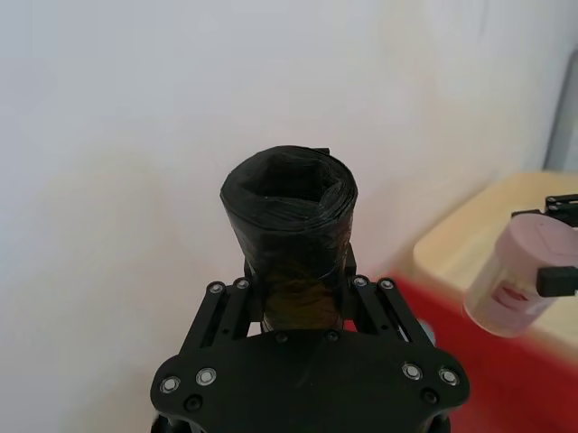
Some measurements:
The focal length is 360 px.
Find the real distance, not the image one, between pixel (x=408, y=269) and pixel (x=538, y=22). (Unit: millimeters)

489 mm

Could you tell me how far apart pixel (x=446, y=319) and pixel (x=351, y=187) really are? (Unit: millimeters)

328 mm

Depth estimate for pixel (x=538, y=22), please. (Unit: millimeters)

590 mm

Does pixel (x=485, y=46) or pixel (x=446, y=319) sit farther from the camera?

Pixel (x=485, y=46)

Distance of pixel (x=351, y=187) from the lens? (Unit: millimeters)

126 mm

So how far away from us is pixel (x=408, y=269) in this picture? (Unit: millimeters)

469 mm

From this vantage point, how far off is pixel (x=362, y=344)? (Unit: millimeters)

115 mm

